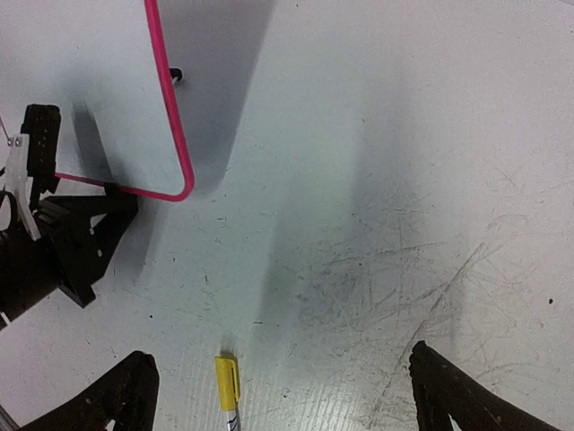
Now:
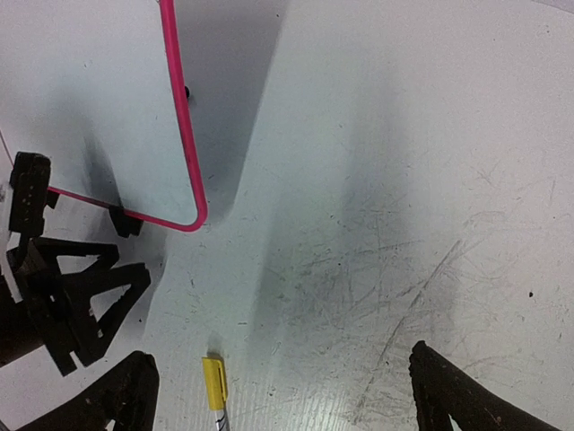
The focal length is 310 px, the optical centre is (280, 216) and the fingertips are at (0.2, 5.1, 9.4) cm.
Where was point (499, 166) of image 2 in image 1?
[523, 168]
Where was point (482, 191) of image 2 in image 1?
[505, 193]
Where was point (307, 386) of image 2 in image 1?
[322, 389]
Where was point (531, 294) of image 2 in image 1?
[551, 301]
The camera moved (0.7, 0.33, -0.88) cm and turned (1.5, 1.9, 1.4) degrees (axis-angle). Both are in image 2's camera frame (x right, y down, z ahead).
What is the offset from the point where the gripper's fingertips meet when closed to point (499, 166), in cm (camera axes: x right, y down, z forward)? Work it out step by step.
Match in image 1: (523, 168)
Lens distortion: too large to triangulate
Depth by eye ≈ 21.4 cm
Right of the camera ≈ 18.5 cm
Down from the camera ≈ -4.2 cm
From the fingertips = (right, down, depth) − fingertips = (18.5, -4.2, 21.4) − (0.2, 5.1, 9.4) = (18.3, -9.3, 12.0) cm
Between the fingers? no
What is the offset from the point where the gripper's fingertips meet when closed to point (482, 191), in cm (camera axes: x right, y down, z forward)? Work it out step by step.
Match in image 1: (505, 193)
Lens distortion: too large to triangulate
Depth by eye ≈ 21.1 cm
Right of the camera ≈ 16.1 cm
Down from the camera ≈ -2.0 cm
From the fingertips = (right, down, depth) − fingertips = (16.1, -2.0, 21.1) − (0.2, 5.1, 9.4) = (15.9, -7.1, 11.7) cm
Between the fingers? no
